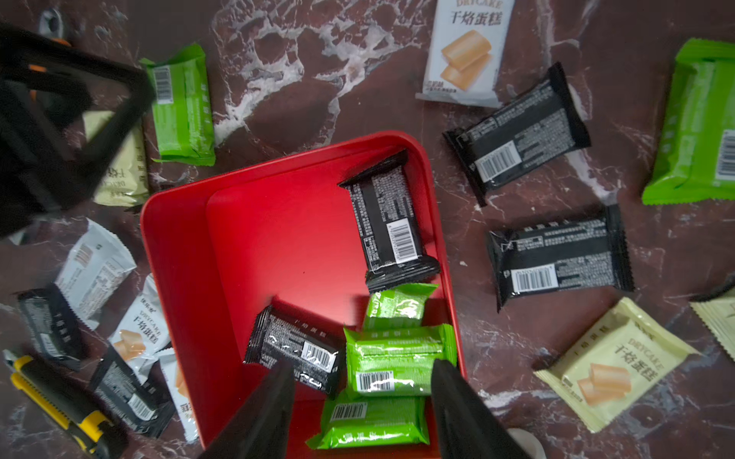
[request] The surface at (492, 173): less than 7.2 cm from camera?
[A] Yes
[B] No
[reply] [B] No
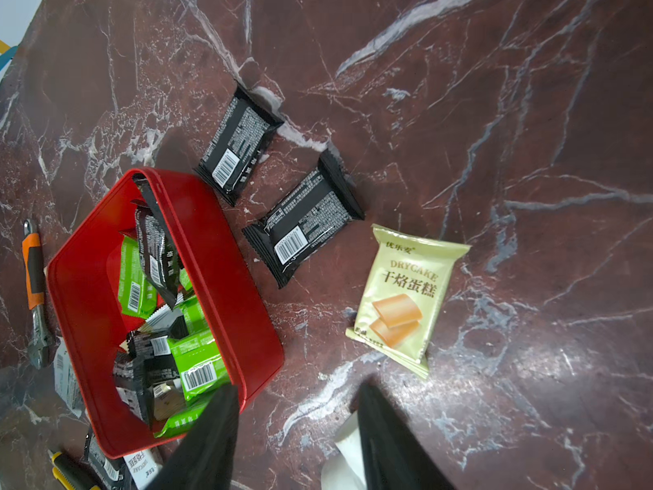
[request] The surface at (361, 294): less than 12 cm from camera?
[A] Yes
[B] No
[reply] [B] No
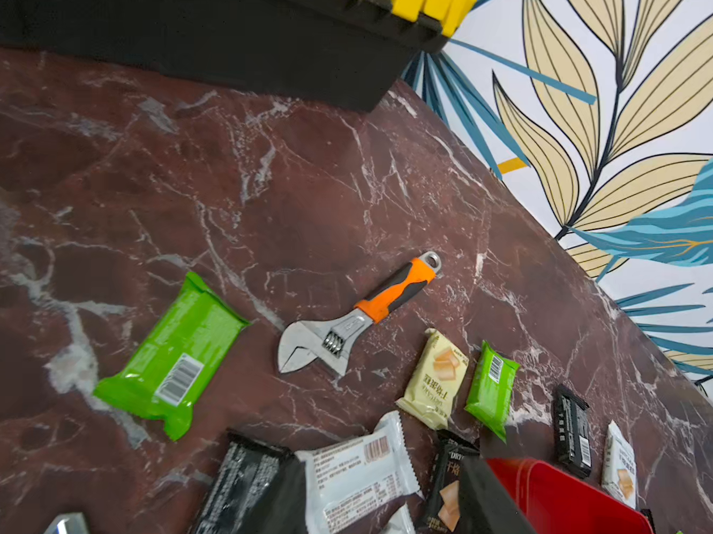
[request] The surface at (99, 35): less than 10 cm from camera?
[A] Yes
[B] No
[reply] [B] No
